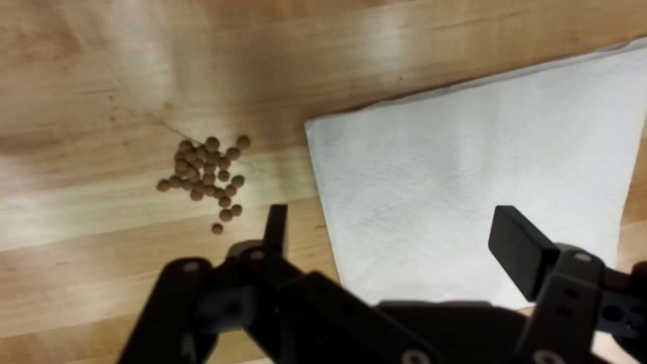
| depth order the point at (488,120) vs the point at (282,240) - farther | point at (488,120) |
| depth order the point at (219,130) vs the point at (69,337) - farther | point at (69,337) |
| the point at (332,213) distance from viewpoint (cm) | 19.0 |
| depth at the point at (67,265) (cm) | 18.6 |
